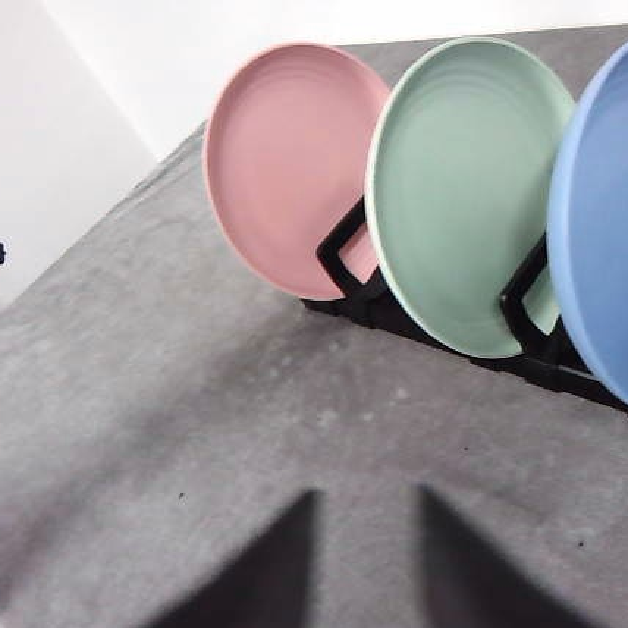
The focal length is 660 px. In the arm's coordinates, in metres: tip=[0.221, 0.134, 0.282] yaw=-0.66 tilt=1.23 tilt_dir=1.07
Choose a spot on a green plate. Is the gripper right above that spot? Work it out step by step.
Green plate: at (470, 191)
Going straight down, the gripper lands: below the image
Error right in the image ≈ 0.016 m
Error up in the image ≈ 0.319 m
Image right, in the arm's axes = (cos(yaw), sin(yaw)) = (cos(-0.66), sin(-0.66)) = (0.790, -0.613)
Image up, in the arm's axes = (-sin(yaw), cos(yaw)) = (0.613, 0.790)
Move = error right × image right + error up × image up = 0.016 × (0.790, -0.613) + 0.319 × (0.613, 0.790) = (0.208, 0.242) m
Target = tip + move = (0.221, 0.134) + (0.208, 0.242) = (0.429, 0.376) m
Distance to move = √(0.208² + 0.242²) = 0.319 m
Lined up (within 0.02 m)? 0.319 ≥ 0.02, so no
